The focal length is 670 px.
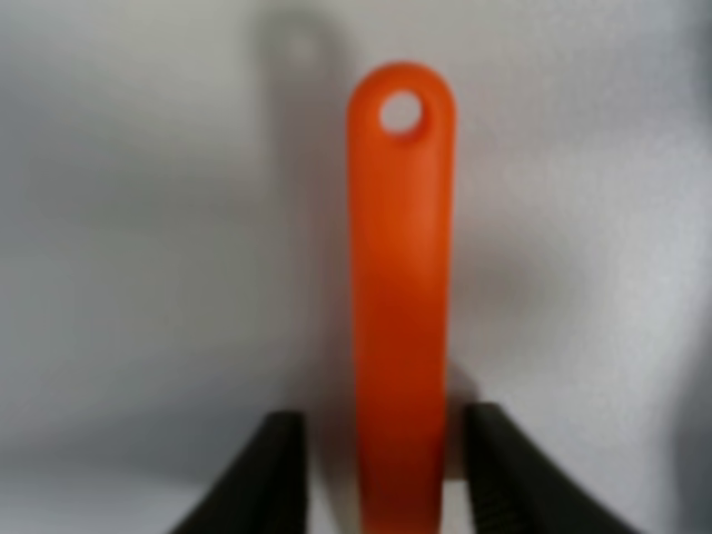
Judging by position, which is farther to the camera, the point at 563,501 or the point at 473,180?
the point at 473,180

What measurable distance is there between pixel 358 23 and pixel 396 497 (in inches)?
2.91

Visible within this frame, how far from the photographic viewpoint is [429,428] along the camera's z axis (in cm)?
10.4

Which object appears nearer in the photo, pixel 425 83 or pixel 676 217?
pixel 425 83

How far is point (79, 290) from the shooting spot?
112 mm

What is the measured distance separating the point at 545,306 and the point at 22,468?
0.314ft

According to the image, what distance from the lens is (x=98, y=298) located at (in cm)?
11.2

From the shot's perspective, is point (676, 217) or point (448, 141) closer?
point (448, 141)

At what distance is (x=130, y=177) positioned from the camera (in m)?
0.11

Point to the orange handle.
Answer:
(401, 279)

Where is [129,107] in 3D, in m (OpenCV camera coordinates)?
(-0.035, -0.025, 0.104)

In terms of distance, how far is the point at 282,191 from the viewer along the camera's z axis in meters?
0.11

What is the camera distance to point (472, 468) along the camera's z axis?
3.79 inches

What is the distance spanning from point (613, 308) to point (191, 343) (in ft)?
0.24

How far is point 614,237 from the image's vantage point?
112mm

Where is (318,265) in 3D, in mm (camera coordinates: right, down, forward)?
(-7, -1, 112)

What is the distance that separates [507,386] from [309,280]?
4.0 cm

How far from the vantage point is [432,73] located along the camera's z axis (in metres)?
0.09
